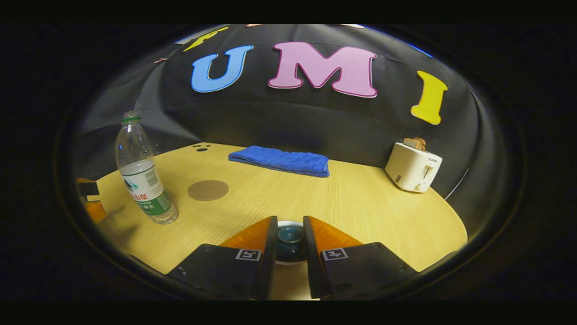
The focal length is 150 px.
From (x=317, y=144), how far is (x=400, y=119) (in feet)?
1.190

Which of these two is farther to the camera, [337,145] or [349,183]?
[337,145]

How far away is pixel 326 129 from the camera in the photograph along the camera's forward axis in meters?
0.514

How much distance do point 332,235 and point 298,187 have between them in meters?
0.254

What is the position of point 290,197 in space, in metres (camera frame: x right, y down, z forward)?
(0.002, 0.075, 0.305)

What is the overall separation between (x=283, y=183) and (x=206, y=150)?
0.414 meters

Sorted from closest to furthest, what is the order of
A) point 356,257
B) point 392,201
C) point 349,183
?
point 356,257 → point 392,201 → point 349,183

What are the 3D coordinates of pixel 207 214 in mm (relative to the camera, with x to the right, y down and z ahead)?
(-147, 98, 215)

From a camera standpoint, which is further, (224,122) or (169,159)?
(224,122)

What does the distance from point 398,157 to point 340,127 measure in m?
0.267

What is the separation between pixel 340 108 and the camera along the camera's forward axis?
1.478ft

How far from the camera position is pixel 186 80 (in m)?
0.434

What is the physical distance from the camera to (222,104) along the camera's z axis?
0.523m

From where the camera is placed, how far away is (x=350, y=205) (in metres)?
0.284

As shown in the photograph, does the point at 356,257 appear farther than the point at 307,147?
No

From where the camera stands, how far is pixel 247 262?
6.0 cm

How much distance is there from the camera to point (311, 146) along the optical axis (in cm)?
57.0

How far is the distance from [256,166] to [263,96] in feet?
0.976

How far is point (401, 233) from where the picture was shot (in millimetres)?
185

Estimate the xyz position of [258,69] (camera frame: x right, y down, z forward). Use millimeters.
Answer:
(-113, -402, 409)

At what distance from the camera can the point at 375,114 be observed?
427mm

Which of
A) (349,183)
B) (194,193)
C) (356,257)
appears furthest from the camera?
(349,183)

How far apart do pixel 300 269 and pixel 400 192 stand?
394 millimetres
